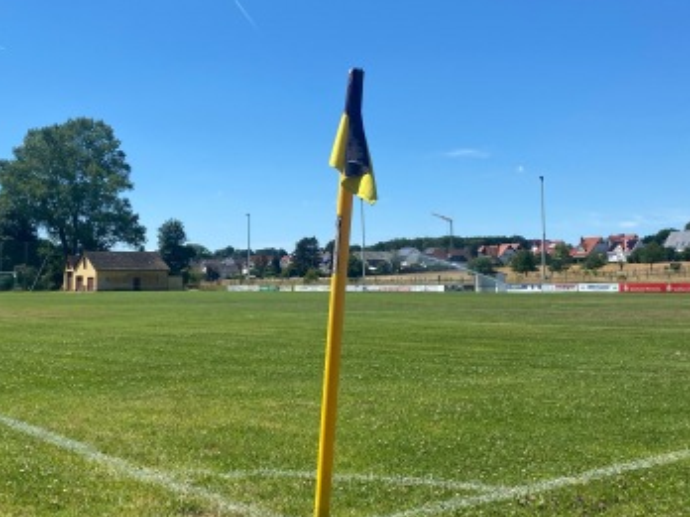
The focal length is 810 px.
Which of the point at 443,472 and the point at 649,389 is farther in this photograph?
the point at 649,389

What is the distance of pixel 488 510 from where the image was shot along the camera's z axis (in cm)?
551

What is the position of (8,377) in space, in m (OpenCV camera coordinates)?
(-5.30, 1.88, 12.59)

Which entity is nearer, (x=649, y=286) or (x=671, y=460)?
(x=671, y=460)

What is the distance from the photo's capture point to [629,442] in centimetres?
779

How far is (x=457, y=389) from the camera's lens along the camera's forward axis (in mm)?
11589

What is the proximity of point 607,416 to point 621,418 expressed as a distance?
160 mm

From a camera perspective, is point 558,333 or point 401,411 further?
point 558,333

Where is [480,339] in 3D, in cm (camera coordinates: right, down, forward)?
(343, 207, 2089)

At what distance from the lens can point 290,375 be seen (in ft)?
43.1

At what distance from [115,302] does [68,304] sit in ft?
17.1

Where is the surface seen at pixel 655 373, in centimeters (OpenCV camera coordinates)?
(501, 187, 1345)

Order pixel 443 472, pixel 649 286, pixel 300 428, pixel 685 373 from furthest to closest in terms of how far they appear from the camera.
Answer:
pixel 649 286, pixel 685 373, pixel 300 428, pixel 443 472

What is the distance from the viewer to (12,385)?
11.7 meters

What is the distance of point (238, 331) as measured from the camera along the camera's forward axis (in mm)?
23898

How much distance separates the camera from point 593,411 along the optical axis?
31.6 feet

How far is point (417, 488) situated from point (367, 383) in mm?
6185

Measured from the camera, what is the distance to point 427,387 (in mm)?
11804

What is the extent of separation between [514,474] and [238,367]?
27.4ft

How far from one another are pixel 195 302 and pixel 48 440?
48.6 m

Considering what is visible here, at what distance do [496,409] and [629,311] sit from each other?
29.9 metres

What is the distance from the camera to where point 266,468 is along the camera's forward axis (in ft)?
22.0

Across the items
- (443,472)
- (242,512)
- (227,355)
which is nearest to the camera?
(242,512)
